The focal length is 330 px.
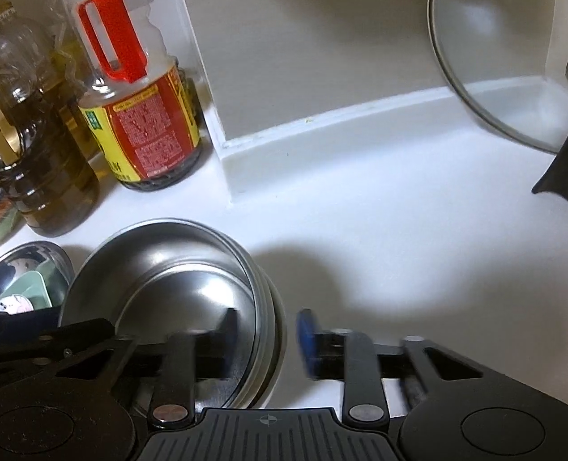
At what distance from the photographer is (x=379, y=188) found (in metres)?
0.311

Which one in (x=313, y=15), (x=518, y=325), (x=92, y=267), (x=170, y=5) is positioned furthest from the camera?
(x=170, y=5)

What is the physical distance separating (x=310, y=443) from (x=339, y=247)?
22.8 centimetres

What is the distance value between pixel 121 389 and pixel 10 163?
1.069 ft

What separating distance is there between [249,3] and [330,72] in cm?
9.8

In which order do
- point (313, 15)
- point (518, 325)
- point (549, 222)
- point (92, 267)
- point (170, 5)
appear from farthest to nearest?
point (170, 5) > point (549, 222) > point (313, 15) > point (518, 325) > point (92, 267)

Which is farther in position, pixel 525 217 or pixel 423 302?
pixel 525 217

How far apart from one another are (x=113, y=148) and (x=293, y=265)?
21.6cm

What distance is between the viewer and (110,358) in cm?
7.5

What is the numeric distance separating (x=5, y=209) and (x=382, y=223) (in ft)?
1.510

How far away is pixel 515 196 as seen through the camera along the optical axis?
0.281m

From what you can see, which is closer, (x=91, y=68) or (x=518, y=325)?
(x=518, y=325)

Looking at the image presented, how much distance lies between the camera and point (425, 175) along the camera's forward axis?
12.37 inches

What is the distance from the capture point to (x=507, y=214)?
0.883 feet

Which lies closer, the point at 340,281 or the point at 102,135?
the point at 340,281

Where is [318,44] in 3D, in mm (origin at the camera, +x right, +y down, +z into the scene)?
(31, -157, 251)

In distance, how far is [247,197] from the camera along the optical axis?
32.3cm

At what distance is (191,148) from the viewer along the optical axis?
13.92 inches

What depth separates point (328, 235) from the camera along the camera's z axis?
283 millimetres

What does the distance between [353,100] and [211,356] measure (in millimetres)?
282

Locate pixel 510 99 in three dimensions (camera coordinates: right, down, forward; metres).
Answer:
(0.297, -0.170, 0.339)

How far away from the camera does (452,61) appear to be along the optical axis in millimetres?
297

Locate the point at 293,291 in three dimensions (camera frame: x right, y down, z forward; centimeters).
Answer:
(0.8, 4.6, 25.2)
